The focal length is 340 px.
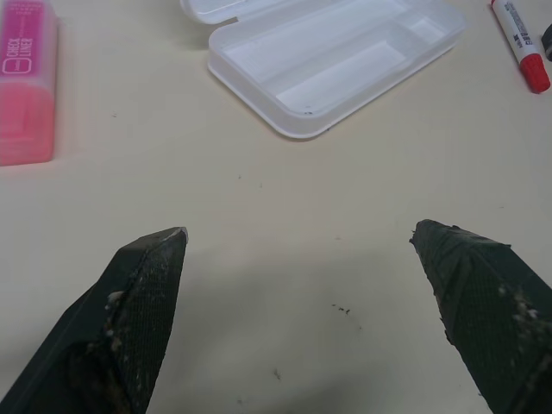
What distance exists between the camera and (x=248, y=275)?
0.443 feet

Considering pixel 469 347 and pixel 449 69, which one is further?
pixel 449 69

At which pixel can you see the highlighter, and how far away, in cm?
(26, 78), 15.4 cm

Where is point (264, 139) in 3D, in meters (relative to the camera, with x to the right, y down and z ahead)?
(-0.006, -0.037, 0.183)

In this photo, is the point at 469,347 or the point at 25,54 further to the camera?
the point at 25,54

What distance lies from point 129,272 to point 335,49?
0.213m

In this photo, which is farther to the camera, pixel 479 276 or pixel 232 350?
pixel 232 350

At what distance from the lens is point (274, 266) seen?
0.460 feet

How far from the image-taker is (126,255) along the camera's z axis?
0.074 metres

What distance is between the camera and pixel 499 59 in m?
0.273

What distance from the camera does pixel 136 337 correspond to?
6.7cm

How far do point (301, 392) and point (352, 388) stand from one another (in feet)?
0.059

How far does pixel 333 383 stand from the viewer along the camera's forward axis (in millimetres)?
120

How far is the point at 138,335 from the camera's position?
0.223ft

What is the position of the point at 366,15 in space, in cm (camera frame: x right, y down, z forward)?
(6.8, -14.7, 25.6)

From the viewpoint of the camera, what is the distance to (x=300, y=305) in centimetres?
13.4

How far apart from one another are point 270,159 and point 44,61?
12.1 centimetres

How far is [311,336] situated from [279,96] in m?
0.133
